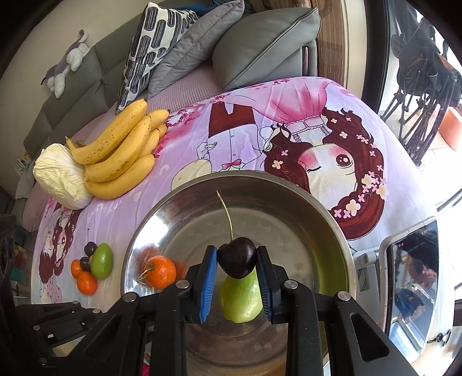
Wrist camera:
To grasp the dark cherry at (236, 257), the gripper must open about 27 millimetres.
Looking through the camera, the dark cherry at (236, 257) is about 111 millimetres away.
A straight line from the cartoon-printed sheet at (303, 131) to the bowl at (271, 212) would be 134 millimetres long.
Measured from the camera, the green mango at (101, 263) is 195 millimetres away.
